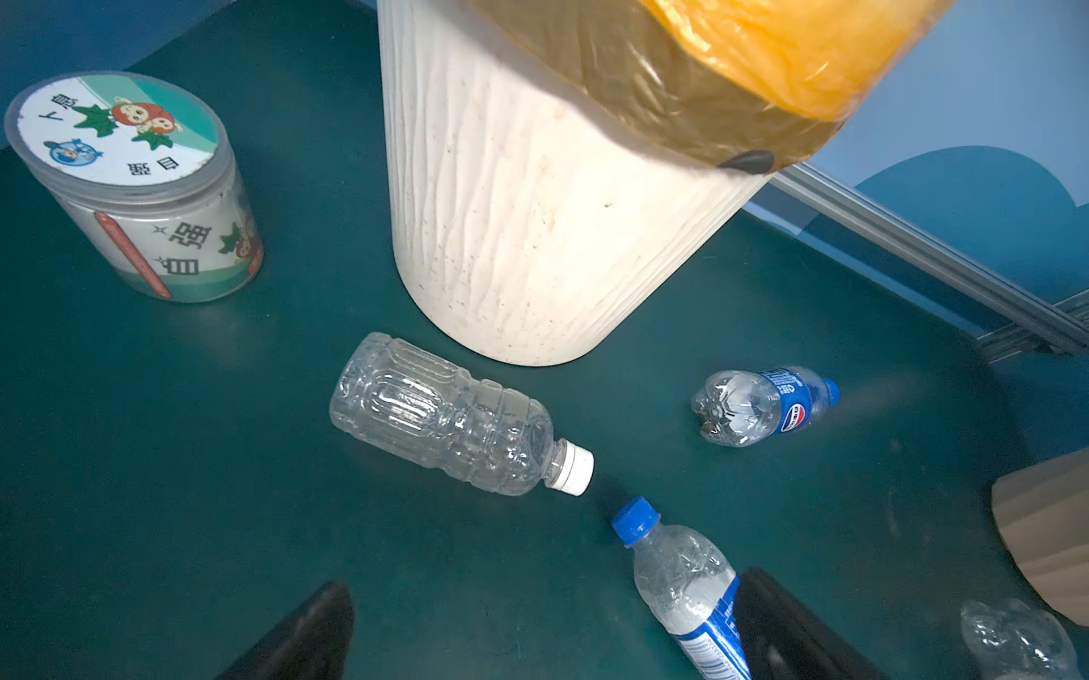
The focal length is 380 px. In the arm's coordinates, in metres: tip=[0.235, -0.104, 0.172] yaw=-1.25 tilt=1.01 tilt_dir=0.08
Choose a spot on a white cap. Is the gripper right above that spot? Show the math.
White cap: at (577, 470)
Going straight down, the gripper lands at: (439, 585)
Gap right in the image ~ 0.073 m
Gap up in the image ~ 0.060 m
Image right, in the arm's axes = (cos(yaw), sin(yaw)) = (cos(-1.25), sin(-1.25)) = (0.315, -0.949)
Image up, in the arm's axes = (-sin(yaw), cos(yaw)) = (0.949, 0.315)
Move = gap right * image right + gap up * image up = 0.073 * (0.315, -0.949) + 0.060 * (0.949, 0.315) = (0.080, -0.050) m
New position = tip + move = (0.235, -0.104) + (0.080, -0.050) = (0.315, -0.154) m
Length of the move = sqrt(0.080**2 + (-0.050)**2) = 0.094 m
Lined up (within 0.02 m)? 0.094 >= 0.02, so no
